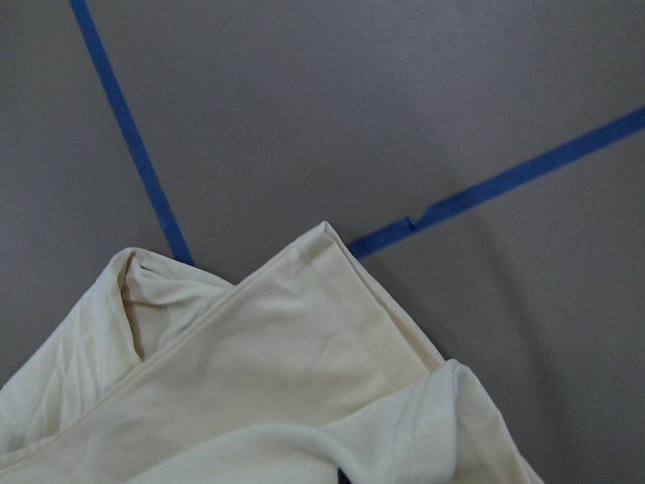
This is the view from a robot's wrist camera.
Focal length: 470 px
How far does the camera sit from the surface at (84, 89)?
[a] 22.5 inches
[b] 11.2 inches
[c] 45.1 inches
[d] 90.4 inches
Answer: [b]
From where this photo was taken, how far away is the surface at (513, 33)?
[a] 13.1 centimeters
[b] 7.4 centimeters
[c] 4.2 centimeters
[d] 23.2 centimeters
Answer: [d]
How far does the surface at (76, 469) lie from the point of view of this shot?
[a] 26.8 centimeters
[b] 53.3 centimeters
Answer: [a]
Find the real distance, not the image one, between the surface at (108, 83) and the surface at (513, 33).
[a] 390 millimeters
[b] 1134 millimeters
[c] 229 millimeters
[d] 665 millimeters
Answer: [c]
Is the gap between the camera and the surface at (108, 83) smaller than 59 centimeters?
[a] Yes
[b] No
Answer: [a]
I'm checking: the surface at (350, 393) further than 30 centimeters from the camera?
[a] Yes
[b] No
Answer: [b]
